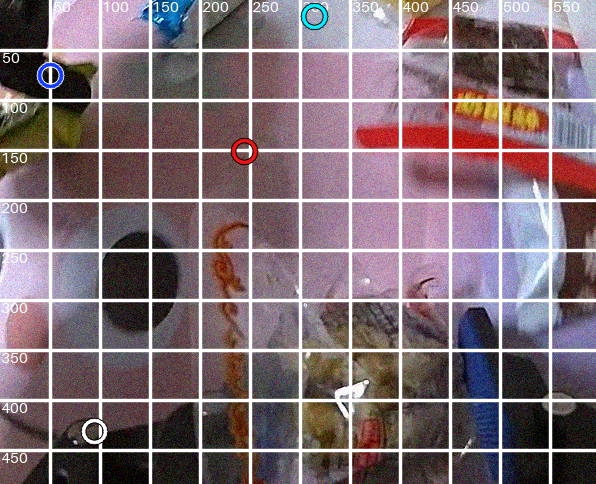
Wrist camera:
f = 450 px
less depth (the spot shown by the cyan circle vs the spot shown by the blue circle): The spot shown by the blue circle
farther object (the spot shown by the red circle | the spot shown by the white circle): The spot shown by the red circle
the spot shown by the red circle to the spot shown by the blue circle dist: 8.9 centimeters
